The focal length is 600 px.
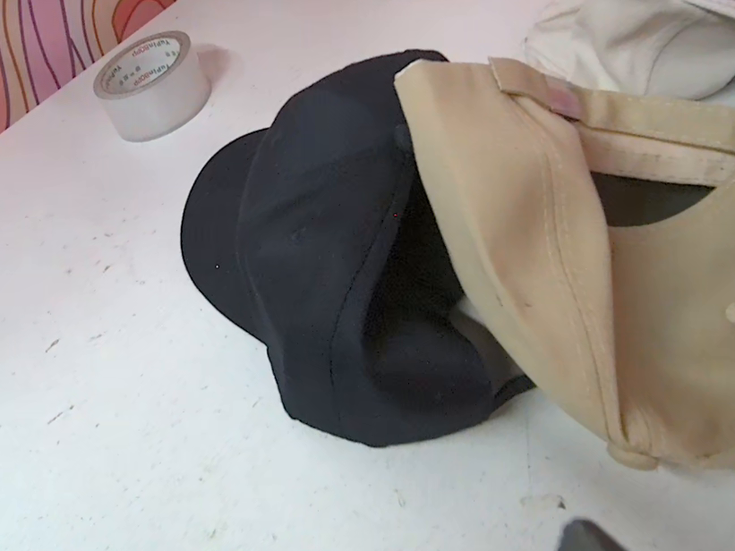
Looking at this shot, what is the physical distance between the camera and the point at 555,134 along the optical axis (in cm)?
25.9

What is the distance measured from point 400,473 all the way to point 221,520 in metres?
0.09

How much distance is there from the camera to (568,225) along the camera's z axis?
24.9 cm

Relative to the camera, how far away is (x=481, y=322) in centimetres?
27.9

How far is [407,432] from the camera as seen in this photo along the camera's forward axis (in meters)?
0.28

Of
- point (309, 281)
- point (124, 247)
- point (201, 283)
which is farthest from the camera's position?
point (124, 247)

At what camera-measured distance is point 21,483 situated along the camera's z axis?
32.5 centimetres

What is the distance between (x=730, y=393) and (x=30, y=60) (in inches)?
27.47

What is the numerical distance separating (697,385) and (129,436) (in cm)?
27.0

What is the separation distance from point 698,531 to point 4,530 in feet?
1.05

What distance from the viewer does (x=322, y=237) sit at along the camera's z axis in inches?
9.93

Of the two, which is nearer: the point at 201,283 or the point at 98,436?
the point at 98,436

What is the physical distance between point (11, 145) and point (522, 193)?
542mm

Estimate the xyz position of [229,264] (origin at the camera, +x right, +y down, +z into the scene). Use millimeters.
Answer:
(-90, -8, 374)

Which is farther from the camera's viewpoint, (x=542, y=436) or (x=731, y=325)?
(x=542, y=436)

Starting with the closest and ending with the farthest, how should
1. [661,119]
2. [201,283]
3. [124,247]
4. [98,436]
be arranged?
[661,119]
[98,436]
[201,283]
[124,247]

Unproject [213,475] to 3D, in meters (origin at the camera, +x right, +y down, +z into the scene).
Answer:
(-0.080, 0.092, 0.304)

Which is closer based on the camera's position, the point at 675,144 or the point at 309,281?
the point at 309,281

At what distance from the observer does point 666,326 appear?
0.27 meters

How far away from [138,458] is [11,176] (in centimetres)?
35.0

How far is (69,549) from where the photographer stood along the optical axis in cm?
29.6

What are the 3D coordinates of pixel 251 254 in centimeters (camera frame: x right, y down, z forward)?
(-5.3, -0.9, 26.2)

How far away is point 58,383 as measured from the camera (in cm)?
36.2
